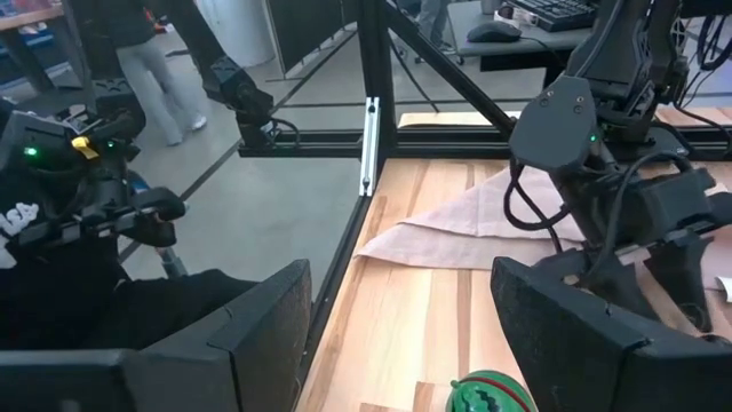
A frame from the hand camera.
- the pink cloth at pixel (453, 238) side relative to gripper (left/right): Right
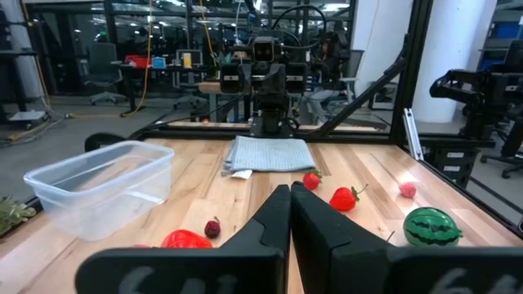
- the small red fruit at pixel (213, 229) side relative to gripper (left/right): Left
